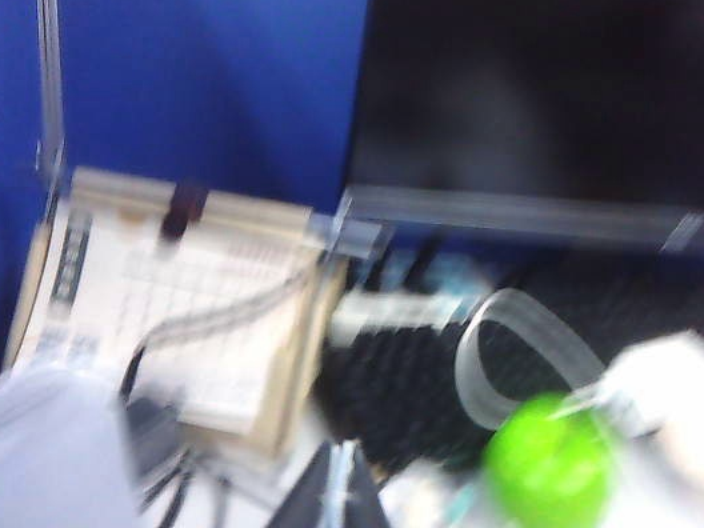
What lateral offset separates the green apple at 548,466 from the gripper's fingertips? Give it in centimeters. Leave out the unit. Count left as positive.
-9.7
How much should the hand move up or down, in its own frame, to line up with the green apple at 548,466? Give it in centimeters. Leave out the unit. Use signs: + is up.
-23.1
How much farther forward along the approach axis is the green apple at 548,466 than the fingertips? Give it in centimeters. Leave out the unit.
18.0
